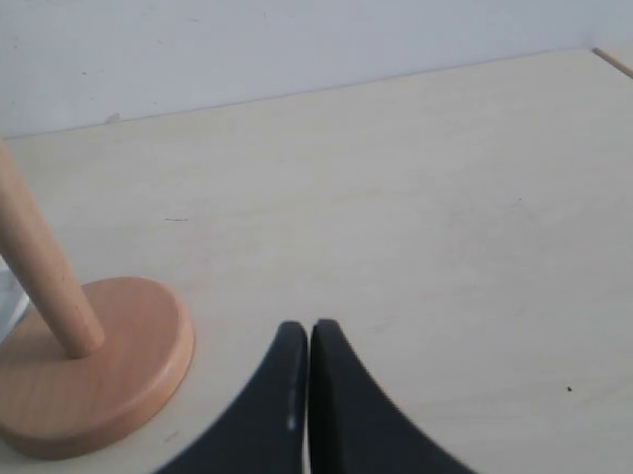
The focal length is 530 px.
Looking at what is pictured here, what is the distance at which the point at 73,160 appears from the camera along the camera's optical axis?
0.605 meters

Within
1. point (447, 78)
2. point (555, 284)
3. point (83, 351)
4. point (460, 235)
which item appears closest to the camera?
point (83, 351)

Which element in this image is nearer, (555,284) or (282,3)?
(555,284)

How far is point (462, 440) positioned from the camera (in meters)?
0.275

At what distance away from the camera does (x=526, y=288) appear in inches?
13.80

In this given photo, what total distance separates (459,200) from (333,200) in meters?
0.105

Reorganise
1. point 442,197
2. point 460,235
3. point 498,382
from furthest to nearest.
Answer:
point 442,197
point 460,235
point 498,382

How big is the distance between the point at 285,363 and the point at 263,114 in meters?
0.567

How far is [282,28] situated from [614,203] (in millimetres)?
404

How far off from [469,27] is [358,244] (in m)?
0.370

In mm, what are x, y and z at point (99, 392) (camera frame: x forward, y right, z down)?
(304, -122, 87)

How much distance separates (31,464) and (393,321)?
0.727 feet

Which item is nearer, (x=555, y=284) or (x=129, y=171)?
(x=555, y=284)

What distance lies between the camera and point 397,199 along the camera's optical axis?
45.2 cm

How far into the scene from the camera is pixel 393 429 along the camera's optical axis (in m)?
0.077

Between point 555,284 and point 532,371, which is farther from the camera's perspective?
point 555,284

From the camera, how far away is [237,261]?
0.415 meters

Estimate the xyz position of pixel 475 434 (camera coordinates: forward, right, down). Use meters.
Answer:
(0.277, 0.080, 0.100)

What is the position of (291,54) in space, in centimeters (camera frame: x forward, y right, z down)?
(63.9, -3.0, -22.1)

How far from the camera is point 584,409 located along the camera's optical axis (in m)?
0.279

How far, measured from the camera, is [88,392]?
12.01 inches

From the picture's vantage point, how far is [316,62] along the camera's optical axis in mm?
648

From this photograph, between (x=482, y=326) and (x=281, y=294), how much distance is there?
0.135 m
